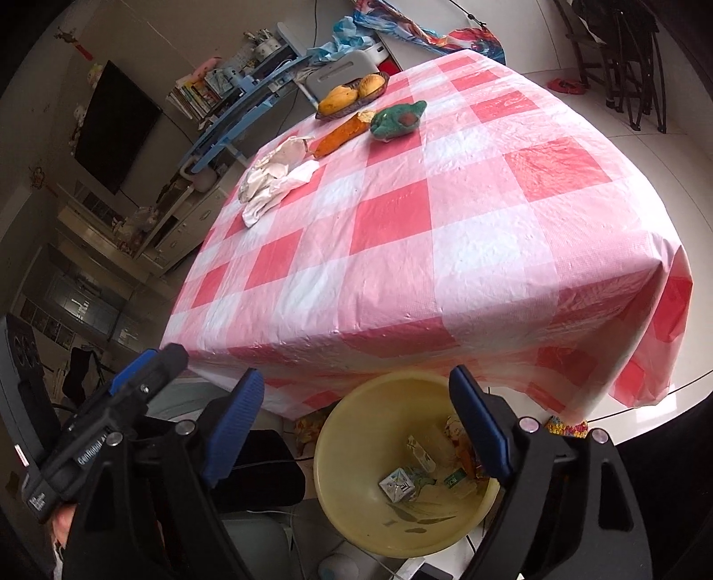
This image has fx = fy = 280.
If I'm looking through this camera, how far away is the small carton at 397,484? In centimeters, please.
=> 33.4
From the camera's point of view, which is nearer: the surface at 500,115 or the surface at 444,501?
=> surface at 500,115
Depth comparison between the surface at 444,516 and the surface at 332,363: which is farther?
=> surface at 444,516
How far away from the viewer does the surface at 174,362 sit? In centimeters, please.
=> 13.1
